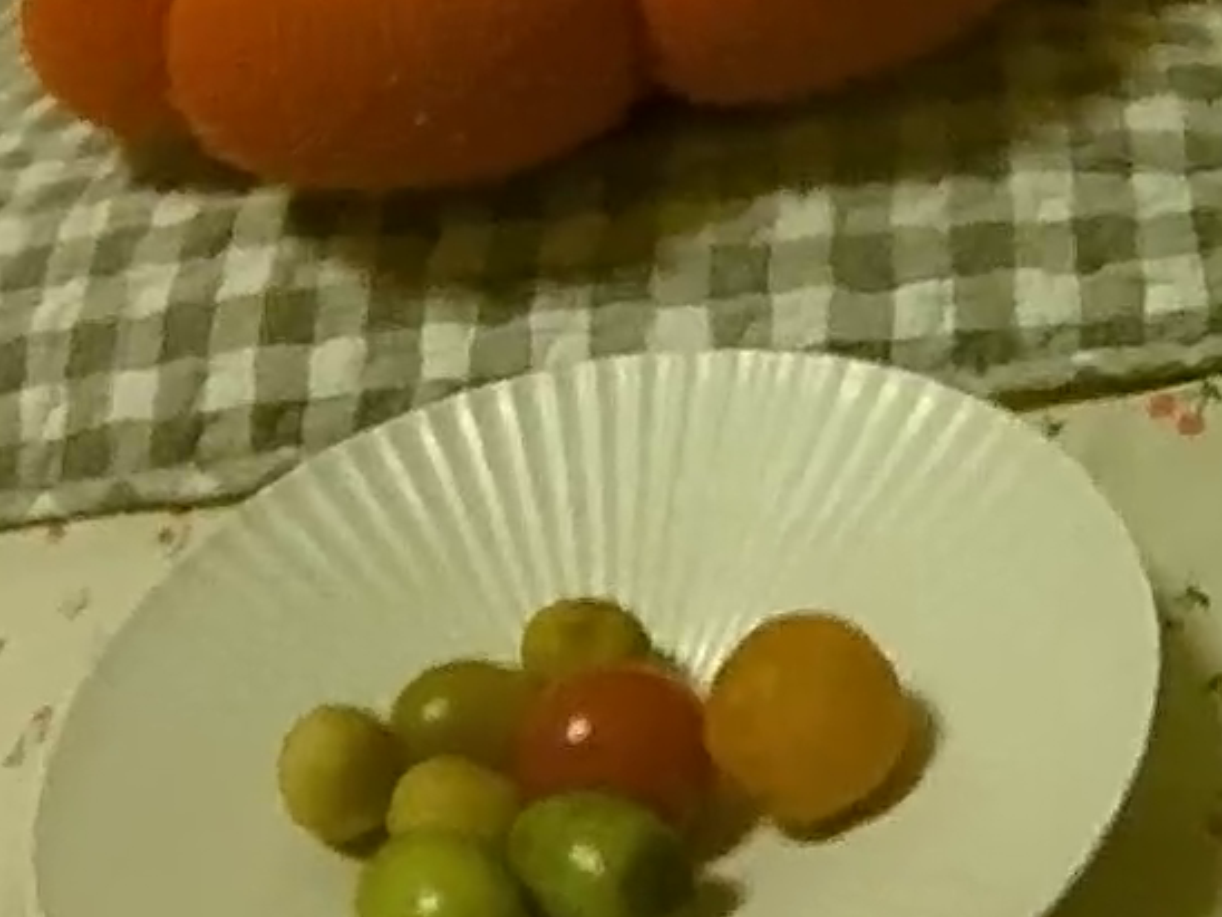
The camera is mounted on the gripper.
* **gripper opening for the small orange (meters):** 0.035
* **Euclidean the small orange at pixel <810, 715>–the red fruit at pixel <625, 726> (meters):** 0.036
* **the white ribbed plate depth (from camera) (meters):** 0.359
